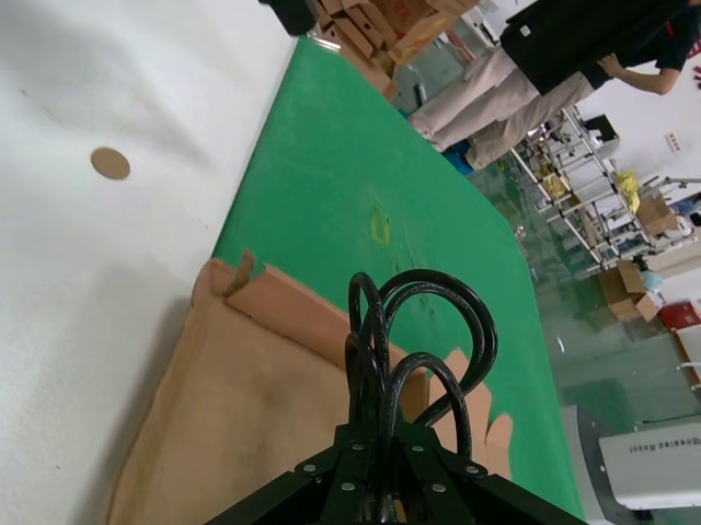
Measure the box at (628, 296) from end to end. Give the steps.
True size ≈ 60.1 cm
Edge pixels: (610, 269), (642, 316)
Size in the image = √((642 - 610)² + (316 - 269)²) = 57 px
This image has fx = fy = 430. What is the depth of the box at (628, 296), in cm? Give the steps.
Depth = focal length · true size / size in the image = 430 · 60.1 / 57 = 453.4 cm
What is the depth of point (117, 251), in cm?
27.8
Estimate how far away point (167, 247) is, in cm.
30.4
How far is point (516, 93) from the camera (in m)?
2.125
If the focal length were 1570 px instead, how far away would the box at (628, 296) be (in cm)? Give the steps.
Depth = focal length · true size / size in the image = 1570 · 60.1 / 57 = 1655.4 cm
